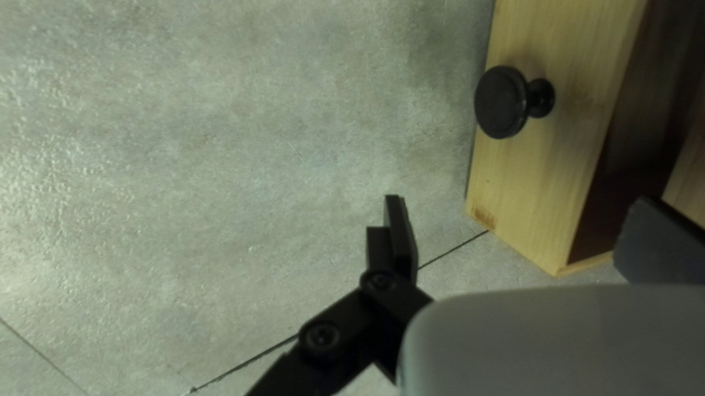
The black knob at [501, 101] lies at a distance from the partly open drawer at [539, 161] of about 3.7 cm.
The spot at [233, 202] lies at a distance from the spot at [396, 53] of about 10.7 cm.
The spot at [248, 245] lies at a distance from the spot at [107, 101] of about 9.0 cm.
